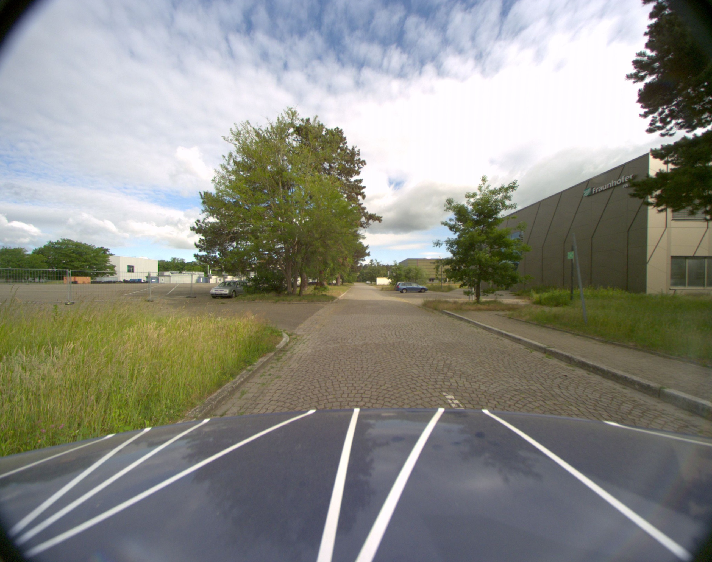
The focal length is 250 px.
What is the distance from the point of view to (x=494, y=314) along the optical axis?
39.0ft

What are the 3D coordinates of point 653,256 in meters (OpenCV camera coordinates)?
(19.70, -1.84, 16.66)

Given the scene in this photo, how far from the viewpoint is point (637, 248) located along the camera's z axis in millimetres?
17347

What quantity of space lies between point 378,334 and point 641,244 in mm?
21351

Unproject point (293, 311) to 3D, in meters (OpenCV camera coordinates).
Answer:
(-3.46, 1.49, 13.48)

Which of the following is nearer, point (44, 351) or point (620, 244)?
point (44, 351)

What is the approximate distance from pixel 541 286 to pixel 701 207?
17.0 meters

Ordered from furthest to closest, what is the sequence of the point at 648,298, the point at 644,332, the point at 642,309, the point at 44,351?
the point at 648,298, the point at 642,309, the point at 644,332, the point at 44,351

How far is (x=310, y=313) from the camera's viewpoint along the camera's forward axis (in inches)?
500

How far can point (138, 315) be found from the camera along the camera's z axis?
5.45 m

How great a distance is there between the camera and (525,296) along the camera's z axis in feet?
75.7

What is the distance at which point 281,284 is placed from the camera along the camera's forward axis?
2089 centimetres

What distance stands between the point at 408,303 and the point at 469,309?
23.0 ft

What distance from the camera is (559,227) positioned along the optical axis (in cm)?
2409

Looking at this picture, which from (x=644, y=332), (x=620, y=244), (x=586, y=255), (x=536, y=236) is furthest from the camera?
(x=536, y=236)

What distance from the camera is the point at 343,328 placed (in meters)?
8.73

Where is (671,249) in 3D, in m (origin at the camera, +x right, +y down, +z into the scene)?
(20.87, -2.31, 16.61)

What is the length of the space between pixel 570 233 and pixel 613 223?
3.82m

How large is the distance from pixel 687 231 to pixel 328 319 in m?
24.3

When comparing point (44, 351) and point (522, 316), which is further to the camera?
point (522, 316)

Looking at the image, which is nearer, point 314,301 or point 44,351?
point 44,351

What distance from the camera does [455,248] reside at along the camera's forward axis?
574 inches

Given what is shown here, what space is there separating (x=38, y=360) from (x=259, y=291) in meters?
16.7
